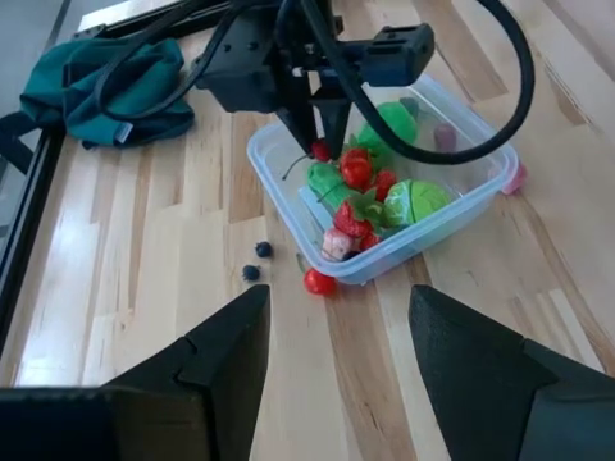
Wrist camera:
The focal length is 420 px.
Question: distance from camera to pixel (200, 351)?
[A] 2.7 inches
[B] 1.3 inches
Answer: [A] 2.7 inches

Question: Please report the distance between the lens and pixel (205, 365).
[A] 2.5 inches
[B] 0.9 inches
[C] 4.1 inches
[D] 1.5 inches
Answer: [A] 2.5 inches

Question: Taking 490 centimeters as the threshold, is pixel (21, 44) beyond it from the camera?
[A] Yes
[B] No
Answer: [B] No

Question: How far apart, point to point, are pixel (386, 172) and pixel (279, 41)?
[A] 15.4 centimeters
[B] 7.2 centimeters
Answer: [A] 15.4 centimeters

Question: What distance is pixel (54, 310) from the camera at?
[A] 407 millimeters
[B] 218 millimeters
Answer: [A] 407 millimeters

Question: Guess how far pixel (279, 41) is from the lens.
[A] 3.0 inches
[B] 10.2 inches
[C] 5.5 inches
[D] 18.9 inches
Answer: [B] 10.2 inches

